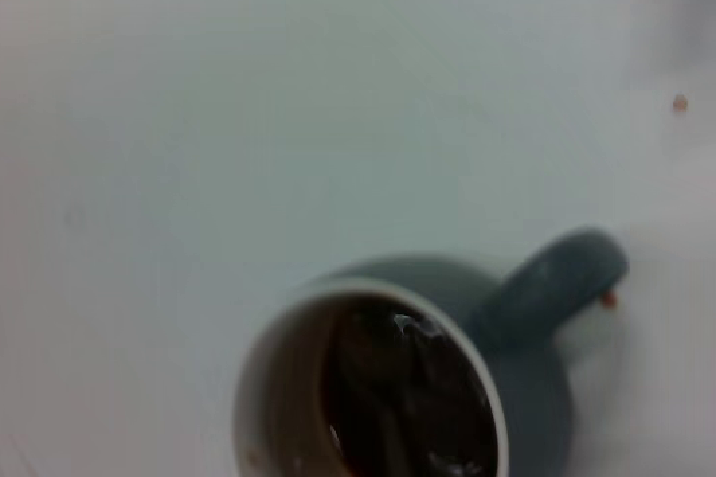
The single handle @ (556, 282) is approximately 1.9 cm in width.
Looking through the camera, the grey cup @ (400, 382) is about 28.6 cm away.
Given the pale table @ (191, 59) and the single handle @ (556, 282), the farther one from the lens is the pale table.
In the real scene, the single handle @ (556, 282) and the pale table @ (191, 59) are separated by 18.8 cm, point to point.
